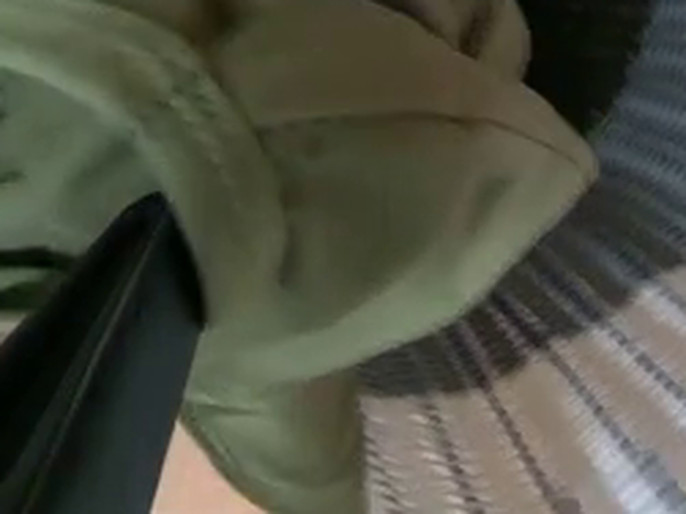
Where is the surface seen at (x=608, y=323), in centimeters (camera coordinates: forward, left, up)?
(42.4, -13.1, -3.3)

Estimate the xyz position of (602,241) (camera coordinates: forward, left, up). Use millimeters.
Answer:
(483, -145, 8)

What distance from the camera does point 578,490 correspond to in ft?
1.15

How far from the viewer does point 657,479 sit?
33.4 centimetres

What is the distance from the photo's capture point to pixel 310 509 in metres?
0.23

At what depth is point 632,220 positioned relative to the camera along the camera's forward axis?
0.48m

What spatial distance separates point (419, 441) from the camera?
39.4 cm

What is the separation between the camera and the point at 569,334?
1.418 feet

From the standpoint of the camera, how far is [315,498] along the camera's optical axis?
0.737 ft

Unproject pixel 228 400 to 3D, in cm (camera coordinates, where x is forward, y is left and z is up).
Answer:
(20.9, 2.5, -3.3)

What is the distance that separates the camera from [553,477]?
1.184 feet

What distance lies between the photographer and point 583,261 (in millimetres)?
478
